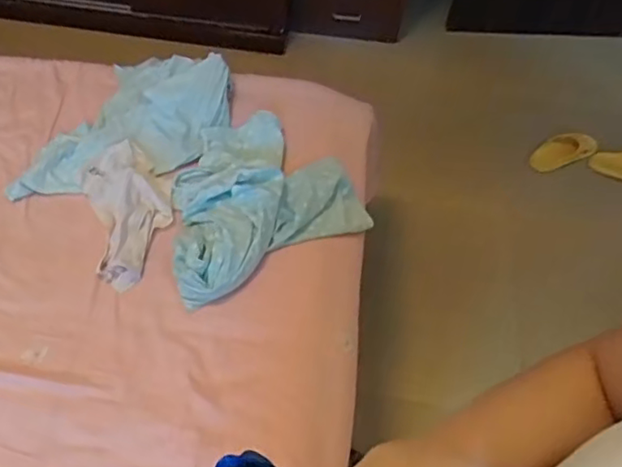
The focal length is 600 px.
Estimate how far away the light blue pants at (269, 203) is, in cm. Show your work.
Opposite edges: (173, 272), (354, 186)
Physical span ~ 34.7 cm
Span in pixels = sqrt((354 - 173)**2 + (272 - 186)**2) = 200 px
Distance = focal length * physical span / span in pixels = 600 * 34.7 / 200 = 104.1 cm
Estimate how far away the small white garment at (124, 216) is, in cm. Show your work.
Opposite edges: (112, 145), (136, 283)
Physical span ~ 24.1 cm
Span in pixels = sqrt((136 - 112)**2 + (283 - 145)**2) = 140 px
Distance = focal length * physical span / span in pixels = 600 * 24.1 / 140 = 103.3 cm
